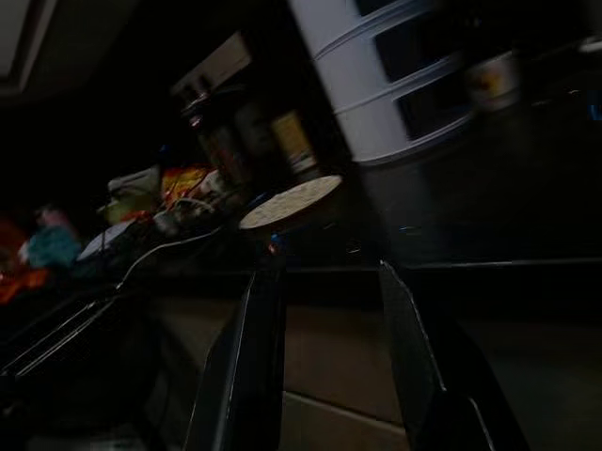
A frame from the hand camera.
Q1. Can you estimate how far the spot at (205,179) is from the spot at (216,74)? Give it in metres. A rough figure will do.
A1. 0.32 metres

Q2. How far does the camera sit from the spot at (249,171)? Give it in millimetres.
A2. 910 millimetres

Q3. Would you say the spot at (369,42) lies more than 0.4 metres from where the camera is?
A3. yes

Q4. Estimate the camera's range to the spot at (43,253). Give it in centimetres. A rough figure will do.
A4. 137 centimetres

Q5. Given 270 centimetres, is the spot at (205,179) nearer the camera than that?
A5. yes

